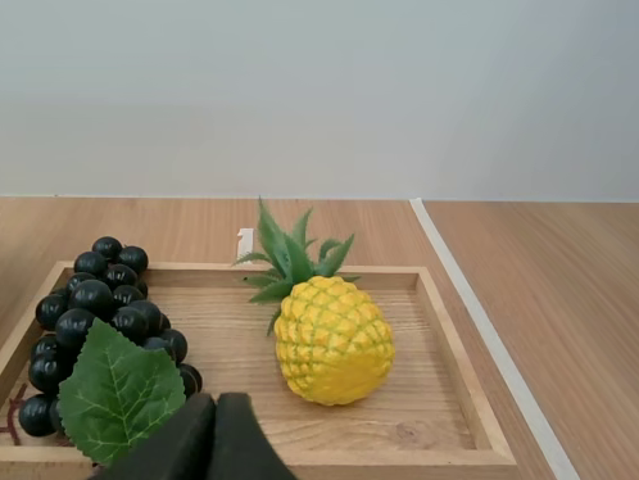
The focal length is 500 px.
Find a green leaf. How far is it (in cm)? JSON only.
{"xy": [119, 394], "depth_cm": 21.9}
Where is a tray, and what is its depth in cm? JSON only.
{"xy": [465, 392], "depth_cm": 26.4}
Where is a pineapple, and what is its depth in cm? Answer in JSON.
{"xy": [335, 342], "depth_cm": 23.4}
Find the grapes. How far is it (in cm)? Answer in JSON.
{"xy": [99, 306], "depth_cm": 24.9}
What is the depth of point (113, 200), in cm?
47.9
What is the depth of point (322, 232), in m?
0.436
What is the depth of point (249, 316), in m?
0.327
